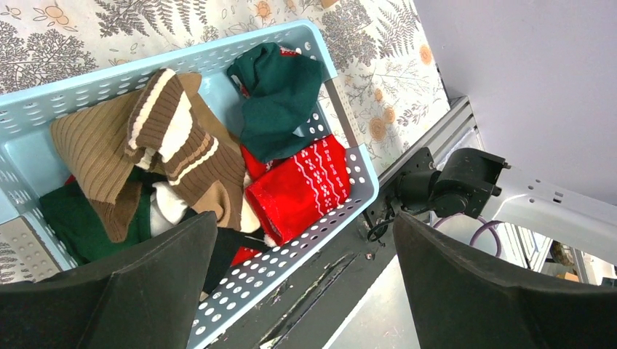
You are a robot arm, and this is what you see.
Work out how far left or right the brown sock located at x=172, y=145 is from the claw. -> left 94 mm
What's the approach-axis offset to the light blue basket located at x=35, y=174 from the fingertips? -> 78 mm
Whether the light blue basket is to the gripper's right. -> nope
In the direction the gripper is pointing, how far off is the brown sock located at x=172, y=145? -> 75 mm
